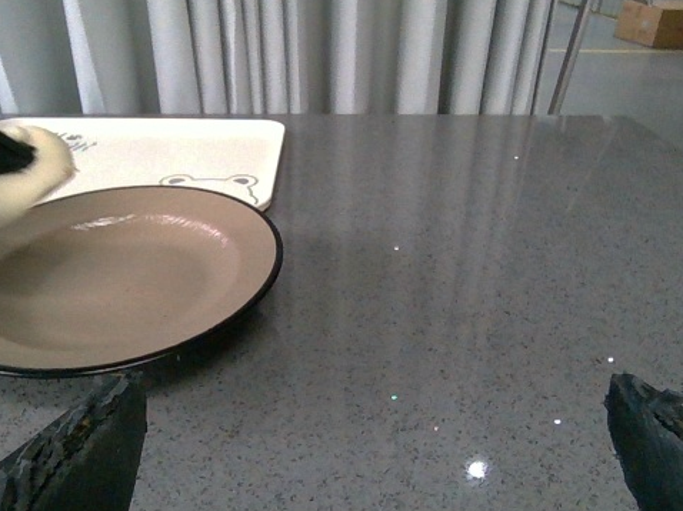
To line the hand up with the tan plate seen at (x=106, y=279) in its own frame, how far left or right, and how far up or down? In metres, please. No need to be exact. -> 0.16 left, then 0.14 down
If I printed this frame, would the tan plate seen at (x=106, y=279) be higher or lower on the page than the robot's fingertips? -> higher
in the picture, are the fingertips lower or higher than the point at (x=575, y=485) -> higher
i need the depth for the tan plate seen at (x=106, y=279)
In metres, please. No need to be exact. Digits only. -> 0.40
